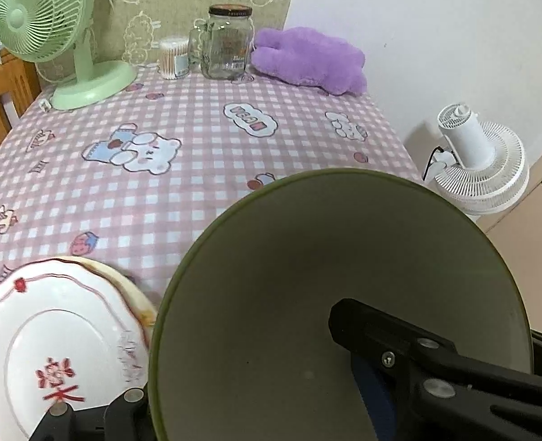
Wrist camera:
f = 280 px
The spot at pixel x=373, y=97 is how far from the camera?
Estimated at 24.6 inches.

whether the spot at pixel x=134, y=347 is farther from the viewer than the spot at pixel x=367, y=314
Yep.

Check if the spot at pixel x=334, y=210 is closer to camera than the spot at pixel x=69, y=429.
Nope.

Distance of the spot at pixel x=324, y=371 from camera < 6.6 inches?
Yep.

